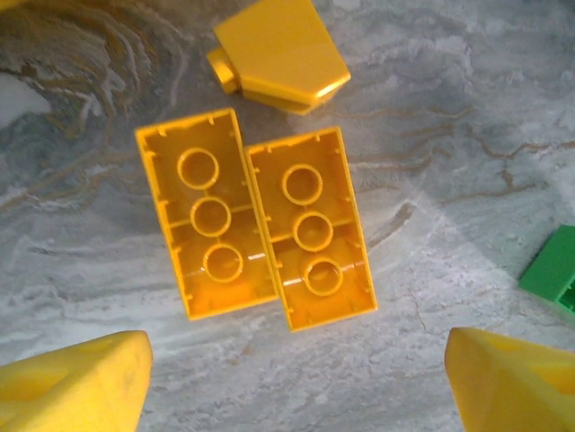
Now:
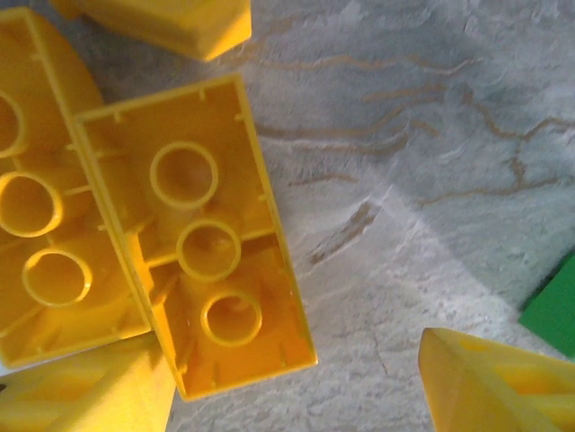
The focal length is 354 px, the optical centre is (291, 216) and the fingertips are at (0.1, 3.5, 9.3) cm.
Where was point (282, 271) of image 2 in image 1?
[358, 245]
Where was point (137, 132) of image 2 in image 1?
[275, 158]
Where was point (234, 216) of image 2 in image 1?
[328, 210]
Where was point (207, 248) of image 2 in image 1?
[310, 231]
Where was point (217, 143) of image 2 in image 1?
[322, 165]
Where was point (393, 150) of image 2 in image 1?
[422, 168]
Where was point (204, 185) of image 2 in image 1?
[313, 191]
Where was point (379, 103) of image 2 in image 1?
[411, 137]
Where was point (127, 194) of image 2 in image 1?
[265, 197]
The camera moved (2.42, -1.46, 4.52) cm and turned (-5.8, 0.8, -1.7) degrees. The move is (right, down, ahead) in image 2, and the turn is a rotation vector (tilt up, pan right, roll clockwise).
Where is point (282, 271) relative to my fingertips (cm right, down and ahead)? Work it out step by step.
Match in image 1: (358, 245)
Lens distortion: small
Corrected for the turn = (358, 245) rotated by (5.8, -0.8, 1.7) degrees = (352, 211)
Disparity in x = 352 - 282 = 70 px
Pixels from centre = 352 - 291 = 61 px
Depth = (focal length * move right - pixels from centre * move ahead) / disparity = (354 * 2.42 - 61 * 4.52) / 70 = (856.68 - 275.72) / 70 = 580.96 / 70 = 8.3 cm
Right of the camera = (x - centre x) * depth / focal length = (282 - 291) * 8.3 / 354 = -0.2 cm
Down from the camera = (y - centre y) * depth / focal length = (271 - 216) * 8.3 / 354 = 1.3 cm
From the fingertips = (right, down, depth) - fingertips = (-0.2, 1.3, 8.3) - (0.1, 3.5, 9.3) = (-0.3, -2.2, -1.0) cm
Is that point where the fingertips would close? no
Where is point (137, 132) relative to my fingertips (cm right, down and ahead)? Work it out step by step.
Match in image 1: (275, 158)
Lens distortion: small
Corrected for the turn = (275, 158) rotated by (5.8, -0.8, 1.7) degrees = (272, 120)
Disparity in x = 272 - 137 = 135 px
Pixels from centre = 272 - 291 = -19 px
Depth = (focal length * move right - pixels from centre * move ahead) / disparity = (354 * 2.42 - (-19) * 4.52) / 135 = (856.68 - (-85.88)) / 135 = 942.56 / 135 = 7.0 cm
Right of the camera = (x - centre x) * depth / focal length = (137 - 291) * 7.0 / 354 = -3.0 cm
Down from the camera = (y - centre y) * depth / focal length = (132 - 216) * 7.0 / 354 = -1.7 cm
From the fingertips = (right, down, depth) - fingertips = (-3.0, -1.7, 7.0) - (0.1, 3.5, 9.3) = (-3.1, -5.2, -2.3) cm
Is that point where the fingertips would close? no
